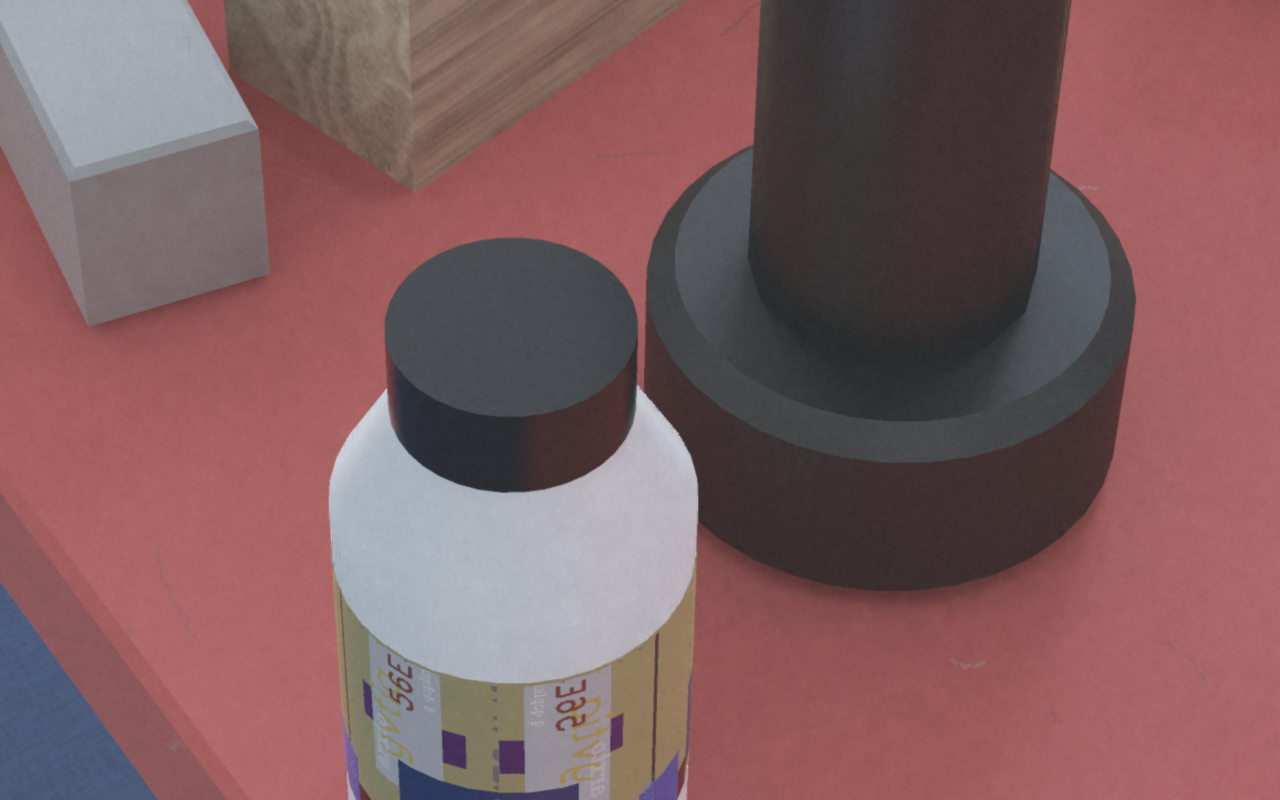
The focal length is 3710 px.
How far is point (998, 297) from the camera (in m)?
0.515
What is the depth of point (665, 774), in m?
0.480
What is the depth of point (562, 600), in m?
0.442
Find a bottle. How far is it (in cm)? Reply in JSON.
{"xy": [514, 544], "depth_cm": 43.9}
